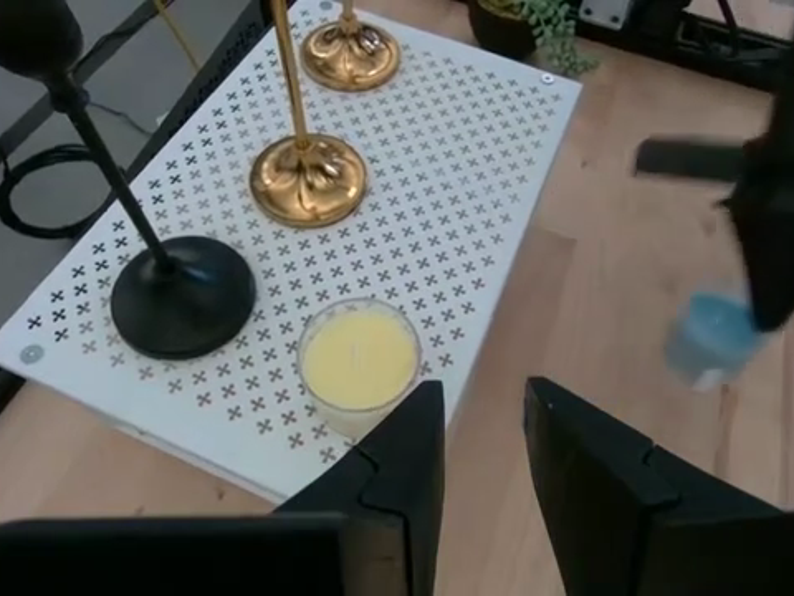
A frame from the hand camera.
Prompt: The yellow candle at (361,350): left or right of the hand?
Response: Left.

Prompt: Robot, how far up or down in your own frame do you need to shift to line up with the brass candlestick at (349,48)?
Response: Up by 0.093 m.

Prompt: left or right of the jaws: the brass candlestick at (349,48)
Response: Left.

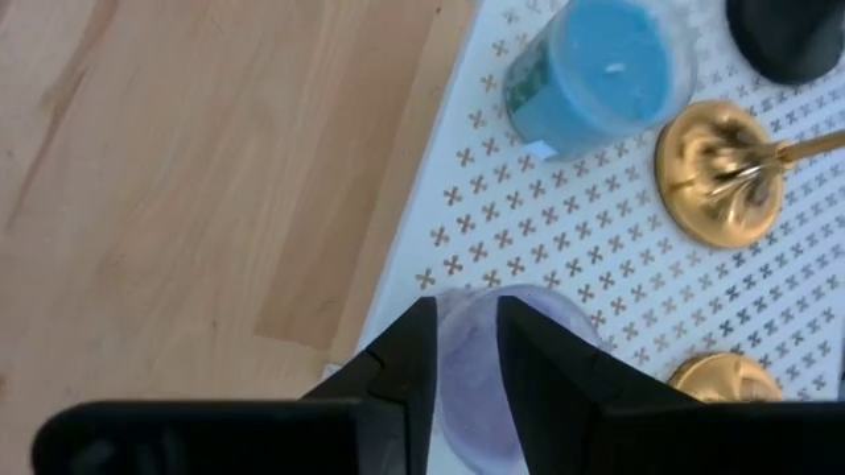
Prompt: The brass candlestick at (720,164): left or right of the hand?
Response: Right.

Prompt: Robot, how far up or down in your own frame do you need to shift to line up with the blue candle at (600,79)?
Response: Up by 0.056 m.

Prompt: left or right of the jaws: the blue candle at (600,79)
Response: Right.

